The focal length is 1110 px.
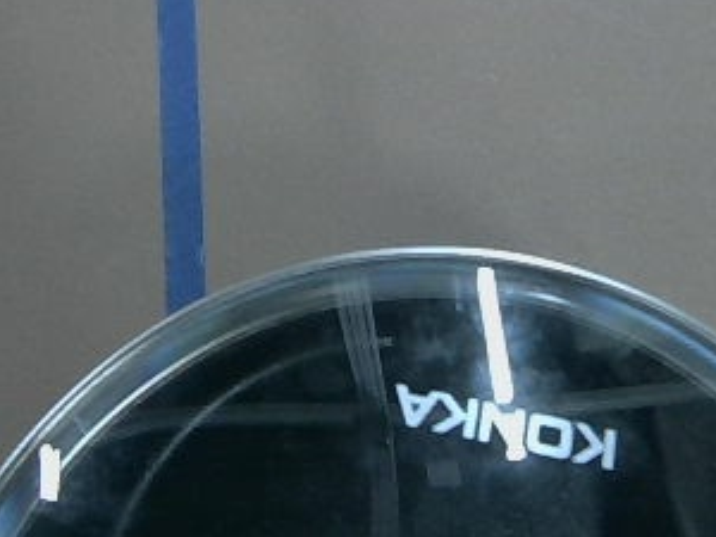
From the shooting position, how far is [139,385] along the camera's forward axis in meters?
0.23

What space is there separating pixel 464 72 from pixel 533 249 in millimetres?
50

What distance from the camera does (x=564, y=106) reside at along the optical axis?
287 millimetres

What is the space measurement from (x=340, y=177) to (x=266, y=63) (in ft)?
0.12

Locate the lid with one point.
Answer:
(497, 433)

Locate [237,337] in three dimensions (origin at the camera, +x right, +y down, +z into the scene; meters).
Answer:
(-0.025, 0.014, 0.235)

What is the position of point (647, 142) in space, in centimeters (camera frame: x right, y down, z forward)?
(7.6, -3.3, 28.7)

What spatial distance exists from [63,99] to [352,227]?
0.270 feet

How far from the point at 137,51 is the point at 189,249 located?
5.4 centimetres

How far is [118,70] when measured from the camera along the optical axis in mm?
288

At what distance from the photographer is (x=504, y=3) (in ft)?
0.95

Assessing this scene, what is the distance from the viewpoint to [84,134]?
0.29 meters

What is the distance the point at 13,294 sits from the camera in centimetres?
28.4

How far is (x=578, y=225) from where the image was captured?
0.936ft

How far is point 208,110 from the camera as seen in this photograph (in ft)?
0.94
